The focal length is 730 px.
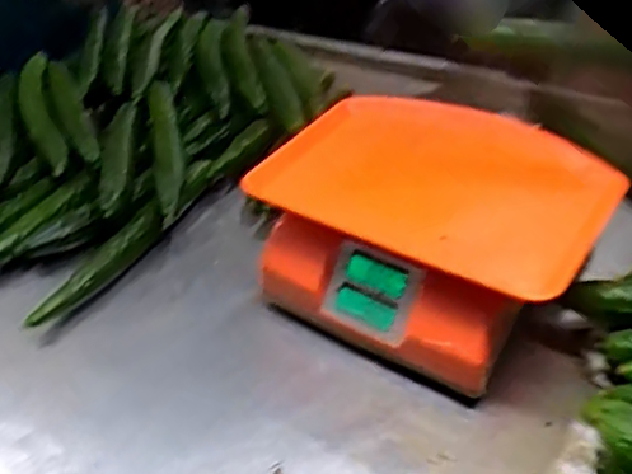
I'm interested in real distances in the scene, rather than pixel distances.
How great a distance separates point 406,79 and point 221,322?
48.1 centimetres

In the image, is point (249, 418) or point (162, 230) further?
point (162, 230)

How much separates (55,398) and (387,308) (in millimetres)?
305

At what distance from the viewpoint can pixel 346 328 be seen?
0.666 meters

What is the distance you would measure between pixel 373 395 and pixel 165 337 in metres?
0.209

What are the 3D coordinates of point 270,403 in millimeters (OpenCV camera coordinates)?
(-40, 145, 638)

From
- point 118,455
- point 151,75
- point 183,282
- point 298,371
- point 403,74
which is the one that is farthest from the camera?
point 403,74

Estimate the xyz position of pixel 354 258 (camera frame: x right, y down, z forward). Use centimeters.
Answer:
(3.4, 1.9, 65.2)

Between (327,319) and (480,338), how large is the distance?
14.4cm

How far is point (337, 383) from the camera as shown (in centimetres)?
65.6

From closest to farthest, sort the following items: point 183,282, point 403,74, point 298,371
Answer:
1. point 298,371
2. point 183,282
3. point 403,74

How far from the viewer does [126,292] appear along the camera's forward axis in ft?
2.457

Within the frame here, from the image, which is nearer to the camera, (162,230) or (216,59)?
(162,230)

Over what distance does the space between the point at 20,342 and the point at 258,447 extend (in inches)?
10.34

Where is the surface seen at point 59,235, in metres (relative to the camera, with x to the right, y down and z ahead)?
(-0.270, -0.001, 0.768)

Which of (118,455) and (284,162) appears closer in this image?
(118,455)

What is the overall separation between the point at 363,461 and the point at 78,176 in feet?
1.539

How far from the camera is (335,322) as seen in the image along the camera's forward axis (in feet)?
2.189

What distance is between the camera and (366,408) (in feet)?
2.059

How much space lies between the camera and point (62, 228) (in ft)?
2.523

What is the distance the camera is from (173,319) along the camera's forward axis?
0.724 m

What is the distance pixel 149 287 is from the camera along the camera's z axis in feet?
2.472

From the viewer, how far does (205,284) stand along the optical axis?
0.769 m
